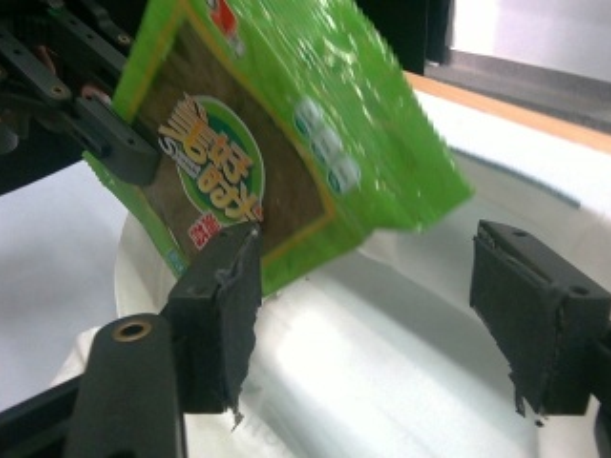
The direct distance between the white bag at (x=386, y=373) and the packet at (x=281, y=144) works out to 18.1 cm.
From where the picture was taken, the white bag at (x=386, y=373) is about 25.9 cm away.
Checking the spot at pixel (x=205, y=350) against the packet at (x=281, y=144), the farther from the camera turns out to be the packet at (x=281, y=144).
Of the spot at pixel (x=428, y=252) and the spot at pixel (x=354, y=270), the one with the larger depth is the spot at pixel (x=354, y=270).
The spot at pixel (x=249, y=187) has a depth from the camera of 15.5 cm.
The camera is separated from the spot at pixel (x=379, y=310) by 29.1 cm.
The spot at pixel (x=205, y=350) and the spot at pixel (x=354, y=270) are 25.5 cm apart.
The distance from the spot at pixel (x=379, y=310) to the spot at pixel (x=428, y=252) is 5.9 cm.
